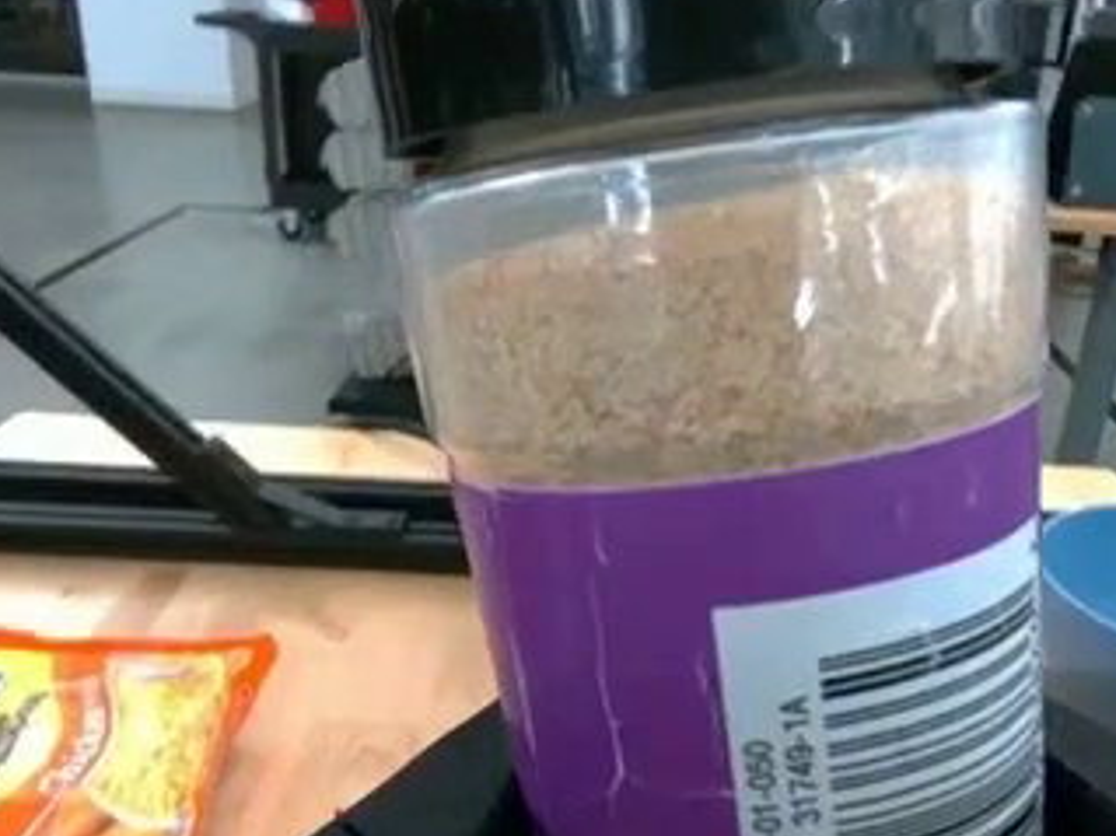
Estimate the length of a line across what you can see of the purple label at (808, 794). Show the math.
True span: about 3.5 cm
Endpoints: (540, 831), (1036, 764)
Apparent span = sqrt((1036 - 540)^2 + (831 - 764)^2) = 501 px
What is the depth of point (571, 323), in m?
0.07
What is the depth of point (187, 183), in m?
4.73
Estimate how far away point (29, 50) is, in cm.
534.4
